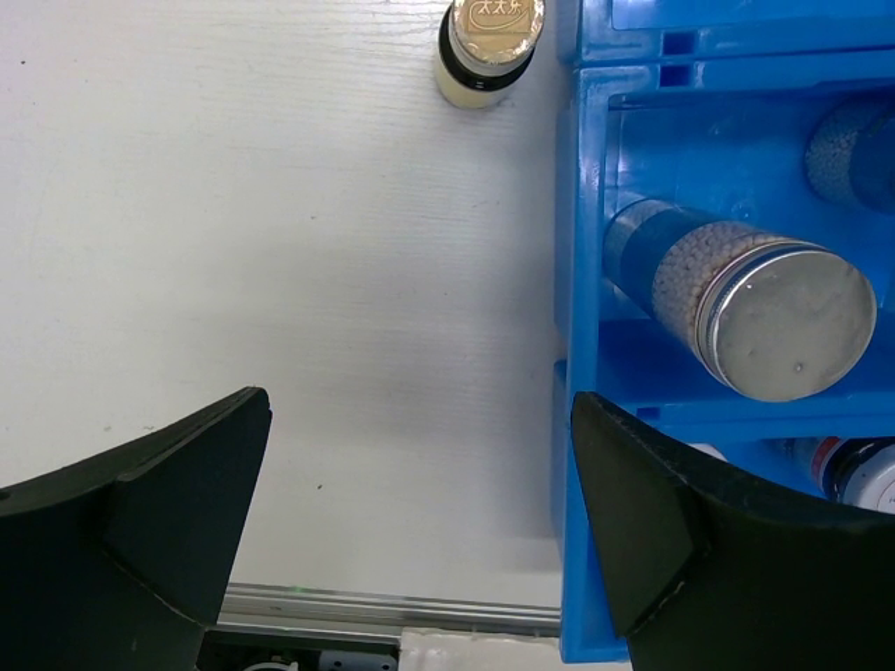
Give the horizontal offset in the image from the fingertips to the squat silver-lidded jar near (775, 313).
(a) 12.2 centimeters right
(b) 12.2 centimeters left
(a)
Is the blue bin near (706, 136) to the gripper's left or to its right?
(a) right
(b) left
(a)
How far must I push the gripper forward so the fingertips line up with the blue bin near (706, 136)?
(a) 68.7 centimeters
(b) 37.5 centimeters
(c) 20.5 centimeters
(c)
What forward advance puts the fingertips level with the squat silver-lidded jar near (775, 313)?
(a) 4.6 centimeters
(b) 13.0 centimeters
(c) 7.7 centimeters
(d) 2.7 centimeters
(a)
